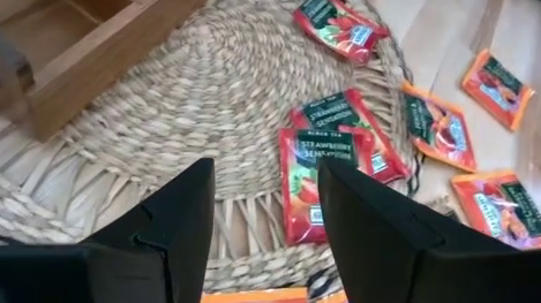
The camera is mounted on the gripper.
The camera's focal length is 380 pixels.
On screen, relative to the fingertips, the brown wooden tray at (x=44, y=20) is higher.
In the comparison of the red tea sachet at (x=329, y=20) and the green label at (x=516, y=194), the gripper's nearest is the red tea sachet.
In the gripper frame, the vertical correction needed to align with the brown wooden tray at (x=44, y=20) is 29 millimetres up.
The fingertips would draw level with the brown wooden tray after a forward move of 141 millimetres.
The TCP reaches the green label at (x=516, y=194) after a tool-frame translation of 218 millimetres right, 111 millimetres down and 164 millimetres forward.
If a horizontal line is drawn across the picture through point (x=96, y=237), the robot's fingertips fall above it.
